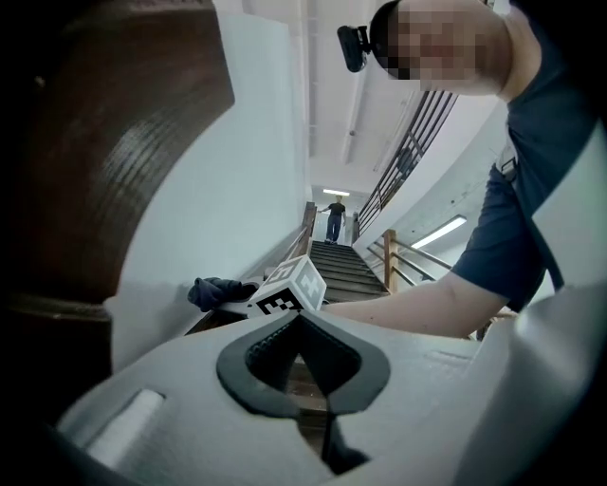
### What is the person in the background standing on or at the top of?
The stairs

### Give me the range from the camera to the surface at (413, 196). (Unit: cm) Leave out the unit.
148.4

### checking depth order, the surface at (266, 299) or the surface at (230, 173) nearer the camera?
surface at (266, 299)

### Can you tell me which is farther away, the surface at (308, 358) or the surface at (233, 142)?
surface at (233, 142)

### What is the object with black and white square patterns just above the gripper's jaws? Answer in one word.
Cube

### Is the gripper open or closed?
The gripper is open.

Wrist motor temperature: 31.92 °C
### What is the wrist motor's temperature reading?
31.92 °C

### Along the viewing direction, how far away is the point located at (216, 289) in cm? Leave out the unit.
20.6

